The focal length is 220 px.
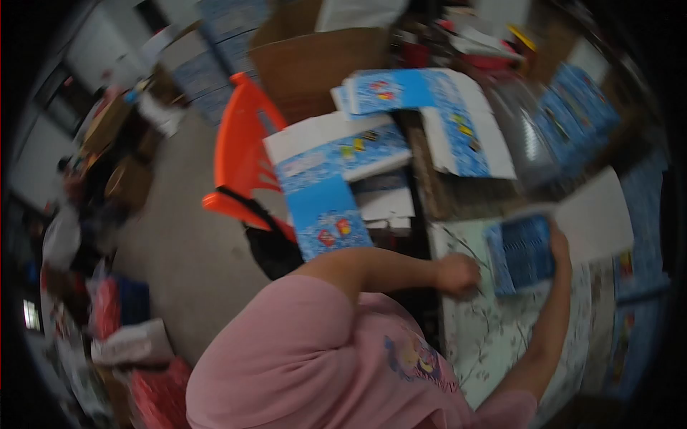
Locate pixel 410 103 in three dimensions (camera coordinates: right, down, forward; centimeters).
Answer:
(17.8, -30.1, 48.6)

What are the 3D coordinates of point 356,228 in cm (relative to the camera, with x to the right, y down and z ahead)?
(3.9, 1.9, 56.9)

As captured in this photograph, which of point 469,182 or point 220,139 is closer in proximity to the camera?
point 220,139

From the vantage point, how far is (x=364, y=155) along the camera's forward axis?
56.2 cm

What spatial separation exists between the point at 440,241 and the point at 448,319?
17.4 centimetres

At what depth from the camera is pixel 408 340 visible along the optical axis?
25.2 cm

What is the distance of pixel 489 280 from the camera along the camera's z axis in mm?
406

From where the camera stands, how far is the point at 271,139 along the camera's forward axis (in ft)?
1.81

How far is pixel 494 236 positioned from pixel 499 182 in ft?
0.65

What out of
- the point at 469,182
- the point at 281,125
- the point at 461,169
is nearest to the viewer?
the point at 461,169

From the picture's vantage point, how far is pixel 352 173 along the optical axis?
1.830ft

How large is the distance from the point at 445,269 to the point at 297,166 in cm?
41.8

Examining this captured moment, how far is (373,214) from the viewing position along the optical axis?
0.62 meters

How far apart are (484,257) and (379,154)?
0.38 m

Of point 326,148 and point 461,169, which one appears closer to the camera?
point 461,169

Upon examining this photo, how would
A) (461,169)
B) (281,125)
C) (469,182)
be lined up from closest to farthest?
(461,169), (469,182), (281,125)

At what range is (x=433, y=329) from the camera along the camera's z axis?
0.52m

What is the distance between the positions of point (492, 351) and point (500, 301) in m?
0.12

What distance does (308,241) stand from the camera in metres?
0.56

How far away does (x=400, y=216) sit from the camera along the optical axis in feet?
1.98

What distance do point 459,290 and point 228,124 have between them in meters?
0.64

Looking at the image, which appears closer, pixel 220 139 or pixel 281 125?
pixel 220 139

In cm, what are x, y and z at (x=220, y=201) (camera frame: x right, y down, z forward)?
(-21.7, -3.7, 35.2)
